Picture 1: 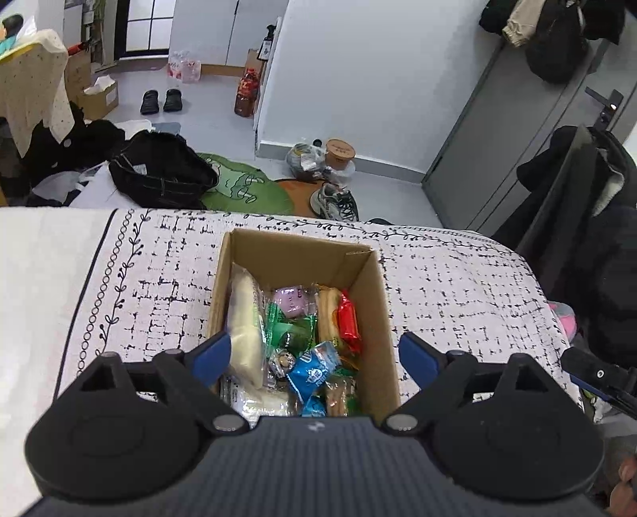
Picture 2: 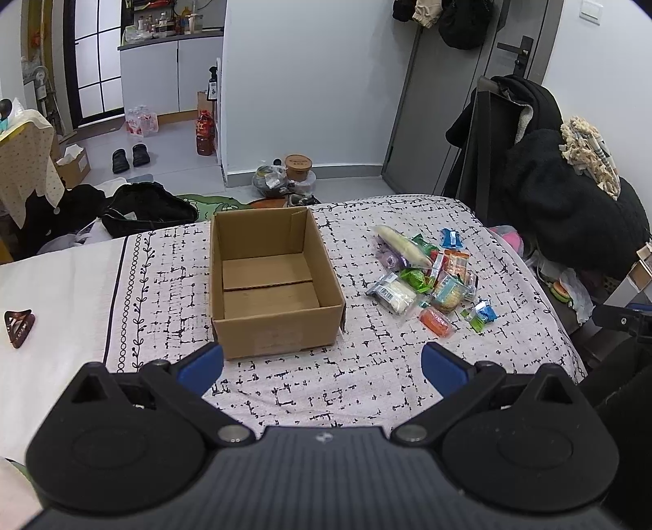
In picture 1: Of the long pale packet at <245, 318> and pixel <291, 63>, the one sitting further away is pixel <291, 63>.
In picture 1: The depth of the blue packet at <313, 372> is 246 mm.
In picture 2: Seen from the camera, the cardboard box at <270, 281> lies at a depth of 479 mm.
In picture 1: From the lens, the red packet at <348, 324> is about 297 mm away.
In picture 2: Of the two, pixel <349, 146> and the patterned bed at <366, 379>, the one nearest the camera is the patterned bed at <366, 379>.
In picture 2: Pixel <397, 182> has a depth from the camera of 1657 mm.
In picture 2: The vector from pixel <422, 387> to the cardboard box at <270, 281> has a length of 281 mm.
